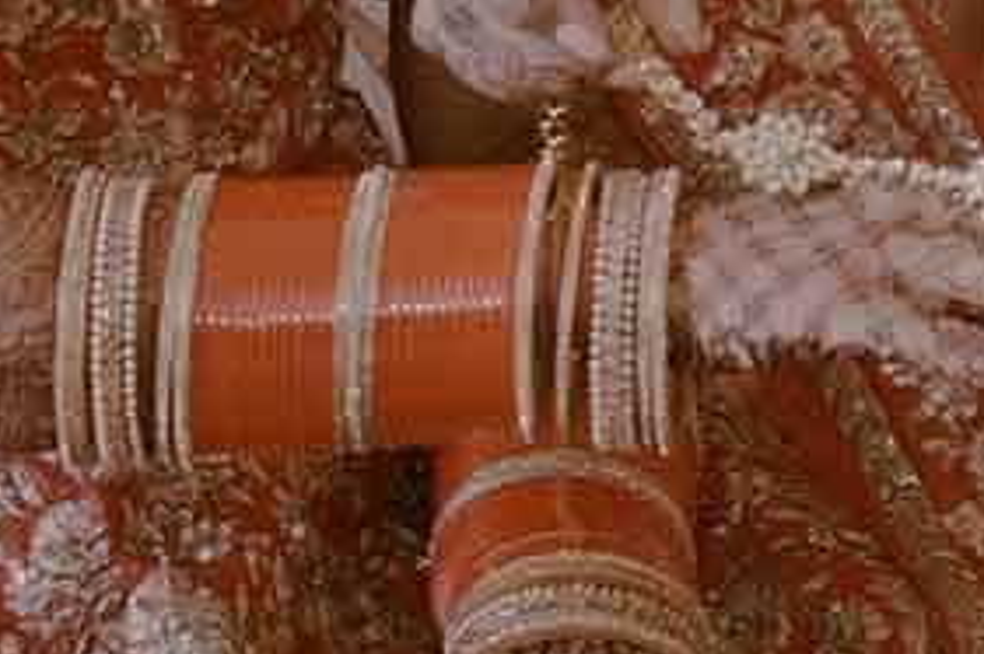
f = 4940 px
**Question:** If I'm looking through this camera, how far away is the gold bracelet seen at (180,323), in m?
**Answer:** about 1.12 m

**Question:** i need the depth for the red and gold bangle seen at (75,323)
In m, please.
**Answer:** about 1.12 m

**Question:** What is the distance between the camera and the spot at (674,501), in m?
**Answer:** about 1.23 m

